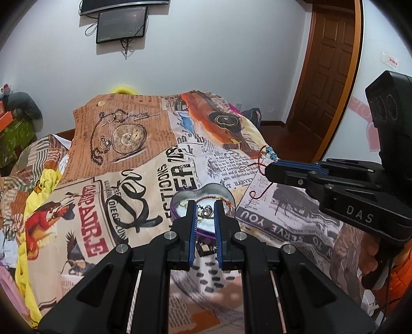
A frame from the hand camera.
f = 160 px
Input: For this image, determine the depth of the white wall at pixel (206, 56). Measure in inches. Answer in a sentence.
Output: The white wall at pixel (206, 56) appears at a camera distance of 47.1 inches.
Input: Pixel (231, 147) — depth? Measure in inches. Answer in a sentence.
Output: In camera coordinates, pixel (231, 147) has a depth of 23.3 inches.
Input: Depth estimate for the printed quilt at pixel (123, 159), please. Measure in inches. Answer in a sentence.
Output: The camera is separated from the printed quilt at pixel (123, 159) by 17.5 inches.
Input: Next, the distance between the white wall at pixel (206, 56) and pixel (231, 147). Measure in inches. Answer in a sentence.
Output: The white wall at pixel (206, 56) and pixel (231, 147) sit about 43.9 inches from each other.
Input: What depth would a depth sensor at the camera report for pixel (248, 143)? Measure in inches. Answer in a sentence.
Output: In this image, the depth of pixel (248, 143) is roughly 24.8 inches.
